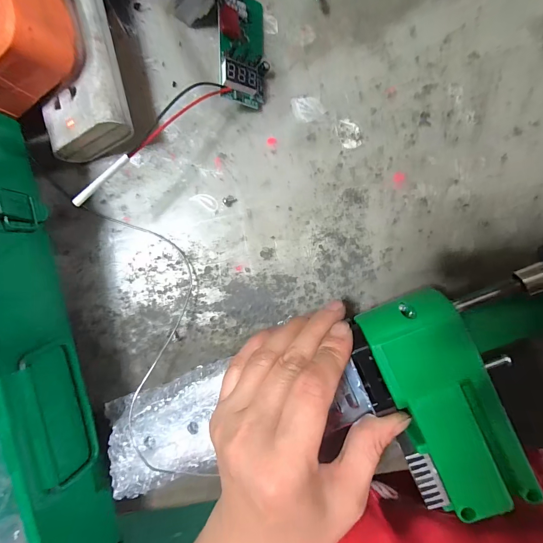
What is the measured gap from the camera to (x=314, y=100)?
20.6cm

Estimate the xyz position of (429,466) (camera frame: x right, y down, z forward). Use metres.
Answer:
(0.085, 0.105, 0.153)

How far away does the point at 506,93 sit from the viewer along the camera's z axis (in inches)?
7.76

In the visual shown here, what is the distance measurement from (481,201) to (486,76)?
0.285 feet

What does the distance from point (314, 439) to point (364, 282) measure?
0.11 meters

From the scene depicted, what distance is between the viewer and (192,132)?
209 mm

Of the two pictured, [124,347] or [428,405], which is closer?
[428,405]

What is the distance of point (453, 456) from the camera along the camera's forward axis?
15.0cm

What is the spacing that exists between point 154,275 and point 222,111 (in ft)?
0.43

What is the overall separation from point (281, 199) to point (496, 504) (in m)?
0.21

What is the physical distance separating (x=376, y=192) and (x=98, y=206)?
0.672ft

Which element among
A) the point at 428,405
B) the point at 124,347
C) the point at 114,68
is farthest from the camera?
the point at 124,347

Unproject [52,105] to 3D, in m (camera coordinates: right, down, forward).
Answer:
(-0.143, -0.108, 0.185)

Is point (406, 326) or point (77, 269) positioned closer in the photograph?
point (406, 326)

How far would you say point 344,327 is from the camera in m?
0.16

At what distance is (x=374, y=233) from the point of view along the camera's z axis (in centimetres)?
20.2

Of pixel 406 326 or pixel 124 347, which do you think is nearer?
pixel 406 326

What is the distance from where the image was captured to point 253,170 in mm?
208

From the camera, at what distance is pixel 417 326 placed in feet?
0.50

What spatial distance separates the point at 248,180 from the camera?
208 millimetres

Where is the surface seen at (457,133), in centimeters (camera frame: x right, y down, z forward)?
(13.0, -9.6, 19.9)

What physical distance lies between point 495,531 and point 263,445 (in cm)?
16.1

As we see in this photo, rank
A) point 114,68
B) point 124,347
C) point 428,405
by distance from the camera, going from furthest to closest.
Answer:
point 124,347 > point 114,68 > point 428,405
